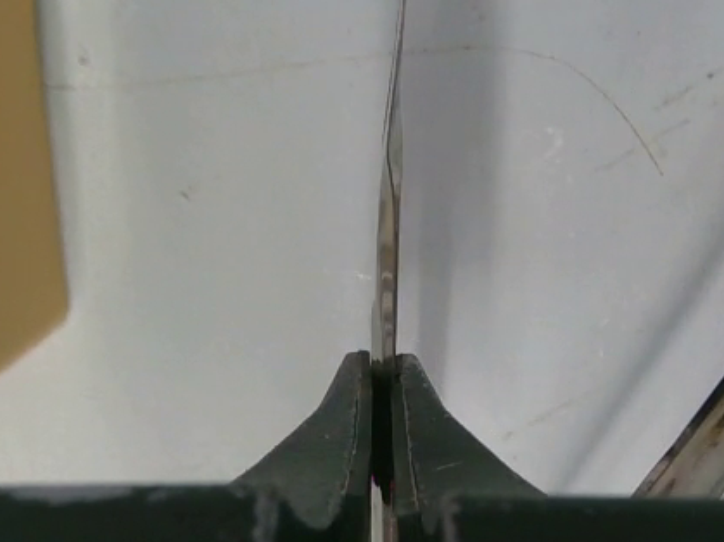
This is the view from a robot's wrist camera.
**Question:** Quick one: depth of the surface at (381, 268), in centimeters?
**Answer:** I'd say 17.3 cm.

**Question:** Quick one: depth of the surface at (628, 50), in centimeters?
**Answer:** I'd say 14.5 cm.

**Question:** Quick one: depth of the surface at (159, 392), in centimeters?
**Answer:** I'd say 19.7 cm.

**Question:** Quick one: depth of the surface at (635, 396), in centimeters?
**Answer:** I'd say 17.4 cm.

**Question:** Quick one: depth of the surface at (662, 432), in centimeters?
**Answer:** I'd say 17.6 cm.

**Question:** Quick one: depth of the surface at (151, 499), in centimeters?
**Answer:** I'd say 3.4 cm.

